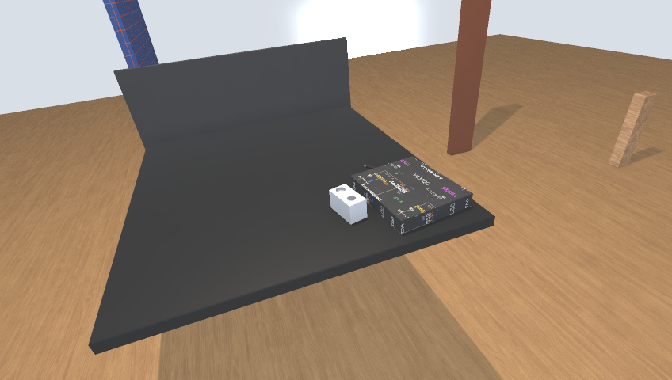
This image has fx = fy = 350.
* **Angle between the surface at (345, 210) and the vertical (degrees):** 0
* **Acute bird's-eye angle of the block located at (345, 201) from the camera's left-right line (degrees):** 58
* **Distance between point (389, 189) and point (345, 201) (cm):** 12
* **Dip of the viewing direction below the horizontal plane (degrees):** 32
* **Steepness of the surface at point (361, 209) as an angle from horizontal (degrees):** 90
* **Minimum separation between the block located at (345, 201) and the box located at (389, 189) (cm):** 3
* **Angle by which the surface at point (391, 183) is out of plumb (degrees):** 90
